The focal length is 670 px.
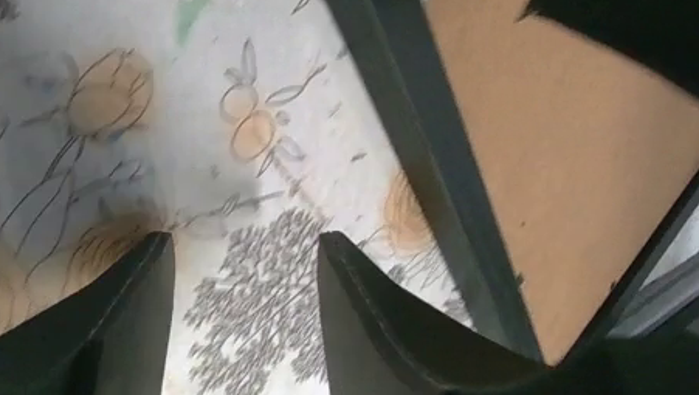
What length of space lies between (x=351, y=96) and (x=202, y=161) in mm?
47

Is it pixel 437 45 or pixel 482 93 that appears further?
pixel 482 93

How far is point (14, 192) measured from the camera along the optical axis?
119 millimetres

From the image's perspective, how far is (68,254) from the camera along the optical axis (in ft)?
0.434

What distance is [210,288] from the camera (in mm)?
164

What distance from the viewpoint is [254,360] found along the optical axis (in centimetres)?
18.6

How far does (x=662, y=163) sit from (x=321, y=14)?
0.719ft

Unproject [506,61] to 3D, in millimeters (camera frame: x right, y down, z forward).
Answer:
(45, -41, 203)

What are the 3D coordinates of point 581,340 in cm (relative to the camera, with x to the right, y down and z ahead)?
(10.5, 6.5, 32.9)

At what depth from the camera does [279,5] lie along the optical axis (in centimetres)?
14.8

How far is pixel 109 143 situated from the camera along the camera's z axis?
129 mm

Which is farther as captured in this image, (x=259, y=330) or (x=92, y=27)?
(x=259, y=330)

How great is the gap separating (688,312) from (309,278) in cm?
36.8

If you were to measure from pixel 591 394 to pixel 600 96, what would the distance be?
23.2 cm

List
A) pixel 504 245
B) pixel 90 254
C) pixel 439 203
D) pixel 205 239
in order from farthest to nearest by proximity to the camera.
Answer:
pixel 504 245
pixel 439 203
pixel 205 239
pixel 90 254

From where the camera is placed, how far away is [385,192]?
0.201 meters

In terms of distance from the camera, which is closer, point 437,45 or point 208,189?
point 208,189

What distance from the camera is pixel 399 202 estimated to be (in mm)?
208

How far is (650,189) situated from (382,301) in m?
0.253

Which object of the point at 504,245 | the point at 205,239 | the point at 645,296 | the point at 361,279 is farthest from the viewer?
the point at 645,296

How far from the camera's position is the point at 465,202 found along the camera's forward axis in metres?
0.212

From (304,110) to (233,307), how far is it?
54mm

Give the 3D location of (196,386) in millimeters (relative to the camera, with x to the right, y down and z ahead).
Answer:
(-41, 49, 173)
